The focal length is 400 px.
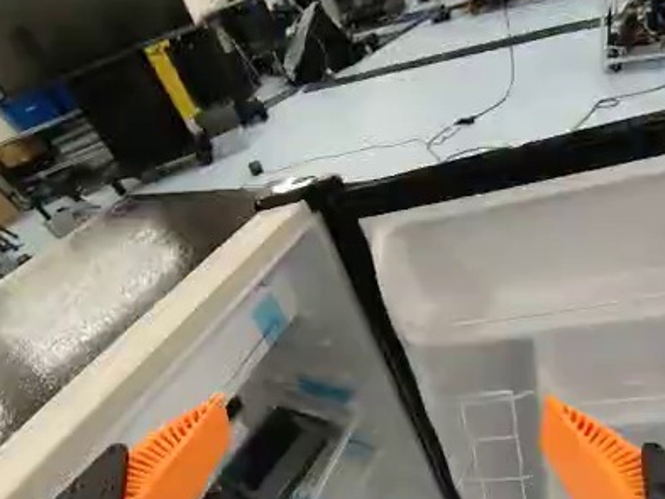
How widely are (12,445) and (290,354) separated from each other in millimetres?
439

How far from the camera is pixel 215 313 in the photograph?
35.4 cm

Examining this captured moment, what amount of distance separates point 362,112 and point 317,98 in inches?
43.54

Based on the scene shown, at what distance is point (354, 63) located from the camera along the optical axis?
17.949ft

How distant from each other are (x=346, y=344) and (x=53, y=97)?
4905mm

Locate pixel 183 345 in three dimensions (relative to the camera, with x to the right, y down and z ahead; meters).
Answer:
(-0.117, 0.078, 0.330)

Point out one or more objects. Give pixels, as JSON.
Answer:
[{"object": "white wire rack", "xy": [500, 454]}]

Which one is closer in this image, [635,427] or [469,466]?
[635,427]

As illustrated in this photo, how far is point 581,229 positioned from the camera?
1.273 feet

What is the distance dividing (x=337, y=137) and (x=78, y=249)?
3001mm

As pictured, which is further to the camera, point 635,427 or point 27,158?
point 27,158

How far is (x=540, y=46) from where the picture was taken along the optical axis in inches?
141.91

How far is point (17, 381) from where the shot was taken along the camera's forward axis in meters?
0.341

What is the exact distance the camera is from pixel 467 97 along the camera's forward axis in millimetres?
3141

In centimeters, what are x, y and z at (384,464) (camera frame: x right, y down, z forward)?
(10.5, 44.2, 76.4)

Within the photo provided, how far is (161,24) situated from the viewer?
3.793m

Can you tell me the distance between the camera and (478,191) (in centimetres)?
39.3

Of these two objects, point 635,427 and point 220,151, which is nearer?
point 635,427
